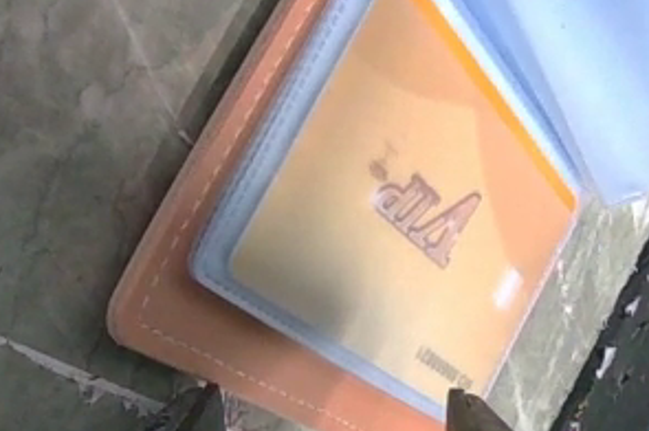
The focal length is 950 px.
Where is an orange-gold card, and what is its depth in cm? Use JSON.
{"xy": [416, 210], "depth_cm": 16.5}
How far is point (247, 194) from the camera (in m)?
0.136
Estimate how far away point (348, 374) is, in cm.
16.9
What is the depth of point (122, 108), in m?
0.126
